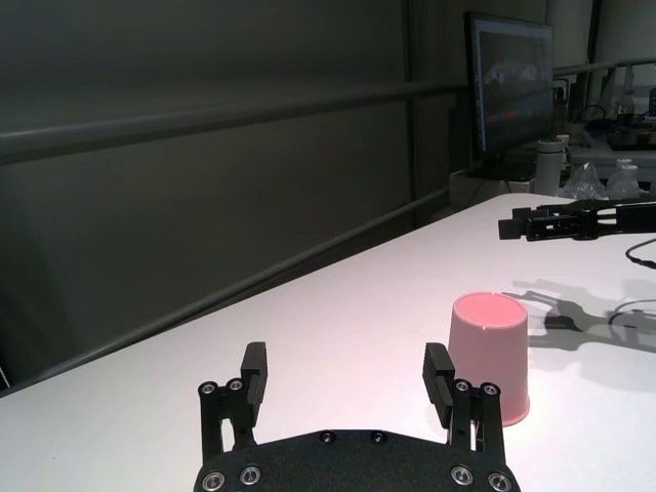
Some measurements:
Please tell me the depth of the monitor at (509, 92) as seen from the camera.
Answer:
I'd say 3.8 ft.
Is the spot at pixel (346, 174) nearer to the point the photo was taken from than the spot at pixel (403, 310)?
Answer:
no
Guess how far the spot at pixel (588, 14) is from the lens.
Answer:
Roughly 8.5 ft.
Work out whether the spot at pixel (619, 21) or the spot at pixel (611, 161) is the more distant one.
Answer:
the spot at pixel (619, 21)
